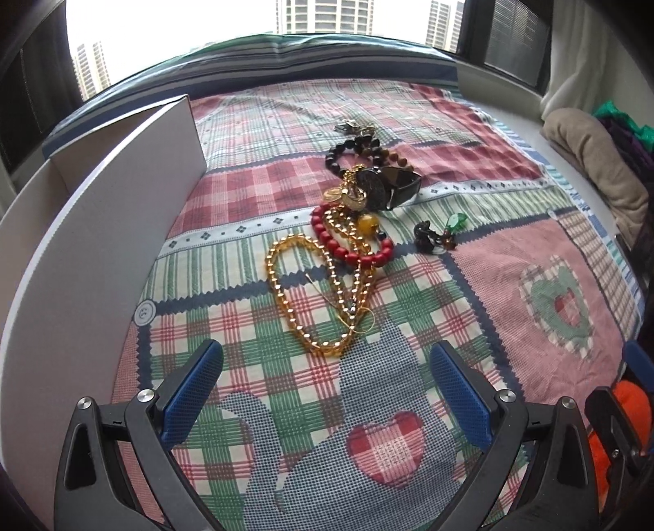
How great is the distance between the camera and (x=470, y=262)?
190mm

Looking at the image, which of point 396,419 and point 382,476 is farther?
point 396,419

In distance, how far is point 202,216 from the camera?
21.6cm

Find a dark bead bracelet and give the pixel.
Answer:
(355, 150)

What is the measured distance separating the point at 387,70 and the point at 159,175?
59.6cm

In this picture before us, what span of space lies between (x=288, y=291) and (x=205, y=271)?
7.0cm

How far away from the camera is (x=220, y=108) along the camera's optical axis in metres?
0.380

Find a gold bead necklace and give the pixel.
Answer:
[285,286]

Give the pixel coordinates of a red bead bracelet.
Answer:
(348, 249)

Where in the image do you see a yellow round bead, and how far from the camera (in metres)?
(366, 222), 0.200 metres

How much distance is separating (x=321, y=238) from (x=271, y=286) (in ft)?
0.180

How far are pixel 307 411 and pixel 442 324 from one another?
4.21 inches

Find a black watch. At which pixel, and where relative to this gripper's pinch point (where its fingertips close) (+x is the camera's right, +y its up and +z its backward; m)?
(388, 184), offset (0.054, 0.107, -0.068)

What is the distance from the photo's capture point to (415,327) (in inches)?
6.32

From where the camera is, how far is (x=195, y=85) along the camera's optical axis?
0.385 metres

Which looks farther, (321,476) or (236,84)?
(236,84)

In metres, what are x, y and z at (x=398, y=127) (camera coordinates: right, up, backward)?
(0.112, 0.218, -0.329)

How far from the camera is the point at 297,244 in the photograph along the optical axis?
199mm

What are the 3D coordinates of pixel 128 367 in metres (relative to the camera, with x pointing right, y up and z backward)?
(-0.144, -0.071, -0.133)

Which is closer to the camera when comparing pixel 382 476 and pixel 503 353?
pixel 382 476

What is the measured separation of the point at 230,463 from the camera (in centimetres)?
10.7

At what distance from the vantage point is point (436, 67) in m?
0.479
